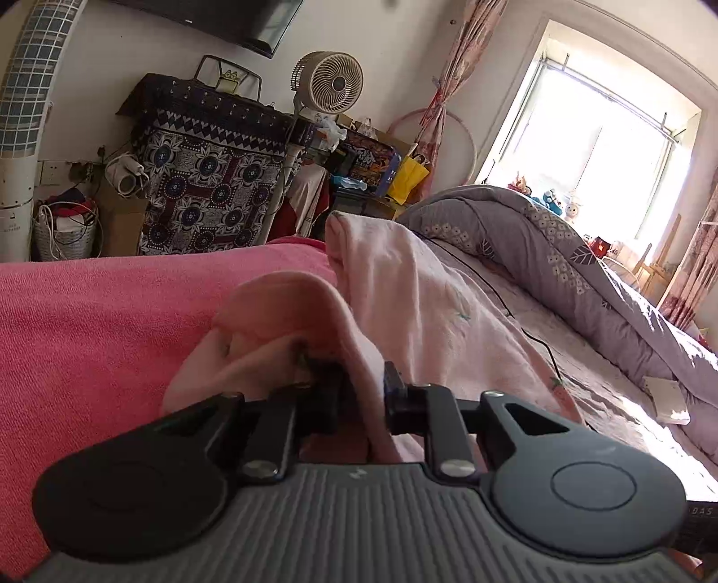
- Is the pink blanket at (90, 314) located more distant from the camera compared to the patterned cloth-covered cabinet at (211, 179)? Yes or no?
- No.
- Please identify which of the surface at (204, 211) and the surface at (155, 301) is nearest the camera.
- The surface at (155, 301).
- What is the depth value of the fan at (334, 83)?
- 41.5 in.
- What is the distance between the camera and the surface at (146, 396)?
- 4.3 in.
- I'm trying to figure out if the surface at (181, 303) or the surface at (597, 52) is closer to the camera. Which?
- The surface at (181, 303).
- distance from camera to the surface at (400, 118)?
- 89.0 in.
